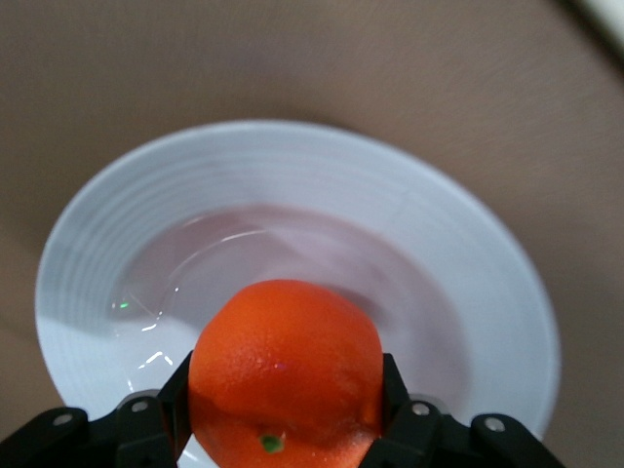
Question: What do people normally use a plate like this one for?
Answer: It is normally used for serving and eating food.

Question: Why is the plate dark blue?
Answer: The plate isn't dark blue; it's white.

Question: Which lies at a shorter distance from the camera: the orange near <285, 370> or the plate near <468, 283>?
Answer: the orange

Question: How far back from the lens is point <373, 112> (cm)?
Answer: 14.1 centimeters

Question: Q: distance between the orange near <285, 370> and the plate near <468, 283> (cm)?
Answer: 7.7 centimeters

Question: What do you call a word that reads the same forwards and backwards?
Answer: A palindrome

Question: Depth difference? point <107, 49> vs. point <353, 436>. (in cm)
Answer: 2.5 centimeters

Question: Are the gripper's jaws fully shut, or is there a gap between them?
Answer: Partly open, around the fruit

